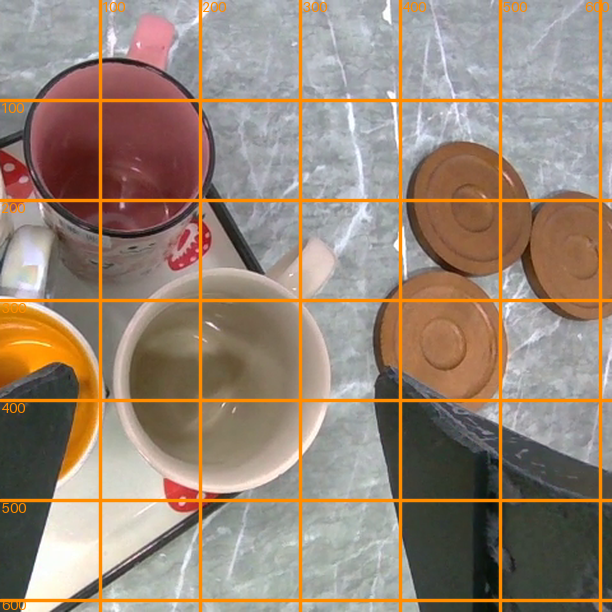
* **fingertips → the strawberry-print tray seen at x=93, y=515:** 23.1 cm
